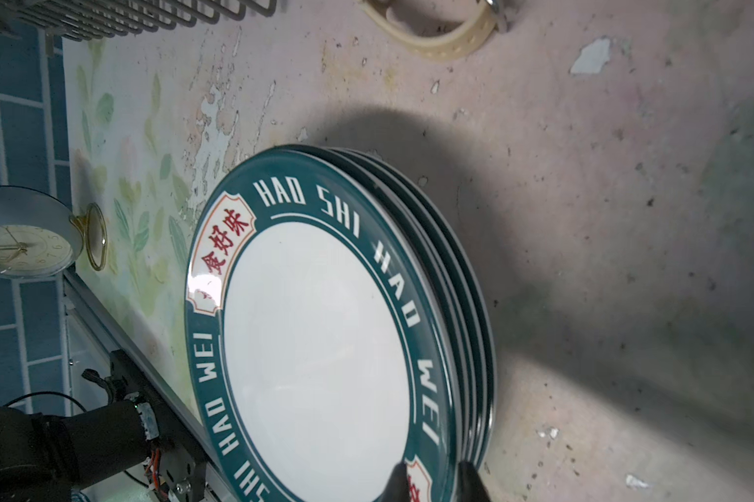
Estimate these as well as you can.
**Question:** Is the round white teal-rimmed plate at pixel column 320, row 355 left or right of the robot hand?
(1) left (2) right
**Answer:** (1) left

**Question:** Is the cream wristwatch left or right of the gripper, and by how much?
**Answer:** 0.3 inches right.

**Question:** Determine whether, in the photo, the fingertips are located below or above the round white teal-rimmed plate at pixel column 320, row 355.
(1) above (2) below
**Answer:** (2) below

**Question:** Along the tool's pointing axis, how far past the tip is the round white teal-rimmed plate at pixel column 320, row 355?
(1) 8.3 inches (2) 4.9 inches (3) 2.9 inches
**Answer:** (3) 2.9 inches

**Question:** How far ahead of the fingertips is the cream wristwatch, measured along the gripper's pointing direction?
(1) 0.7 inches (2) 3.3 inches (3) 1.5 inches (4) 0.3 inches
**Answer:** (2) 3.3 inches

